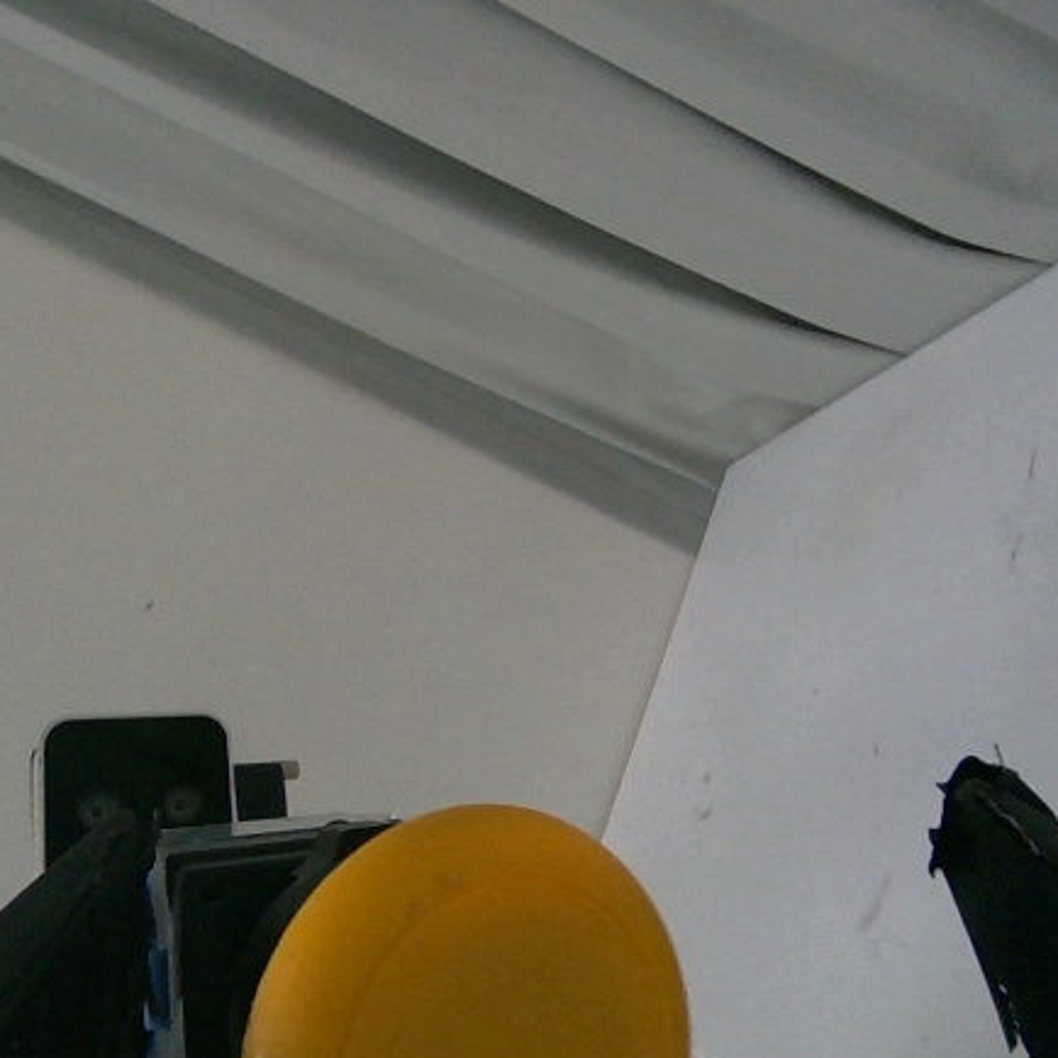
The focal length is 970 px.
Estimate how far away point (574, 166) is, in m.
0.57
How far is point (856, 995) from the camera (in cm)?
45.7
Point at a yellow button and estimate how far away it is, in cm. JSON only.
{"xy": [466, 1000], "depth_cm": 7.0}
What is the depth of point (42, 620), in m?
0.77
